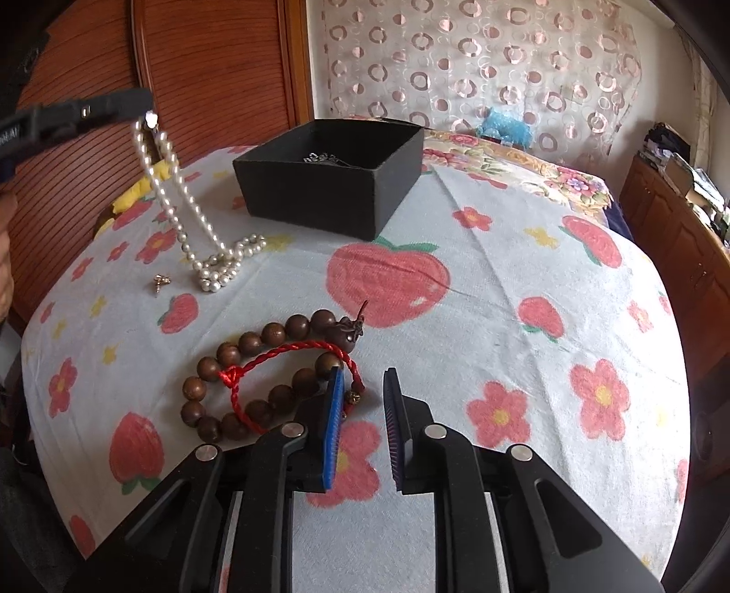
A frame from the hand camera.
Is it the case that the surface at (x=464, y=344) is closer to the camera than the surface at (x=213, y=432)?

Nope.

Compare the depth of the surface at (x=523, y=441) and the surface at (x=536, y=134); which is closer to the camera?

The surface at (x=523, y=441).

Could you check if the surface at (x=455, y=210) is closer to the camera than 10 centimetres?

Nope.

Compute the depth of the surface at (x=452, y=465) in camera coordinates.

6.1 centimetres.

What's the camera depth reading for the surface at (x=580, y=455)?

9.8 centimetres.

